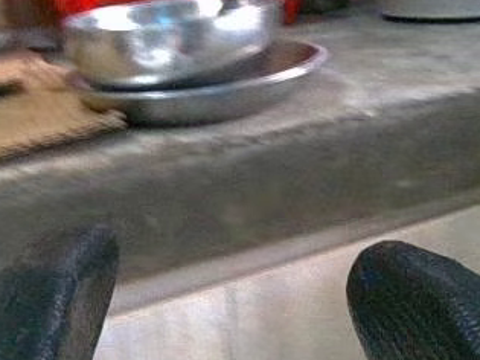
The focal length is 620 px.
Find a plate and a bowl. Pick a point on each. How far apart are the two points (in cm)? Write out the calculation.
Plate: at (259, 87), depth ≈ 36.2 cm
Bowl: at (165, 41), depth ≈ 35.2 cm
Difference in the image plane ≈ 6.0 cm
Depth difference = 36.2 - 35.2 = 1.0 cm
Distance = sqrt(difference in the image plane^2 + depth difference^2) = sqrt(6.0^2 + 1.0^2) = 6.1 cm
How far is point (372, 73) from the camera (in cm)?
47.4
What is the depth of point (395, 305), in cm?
8.7
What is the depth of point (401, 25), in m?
0.67
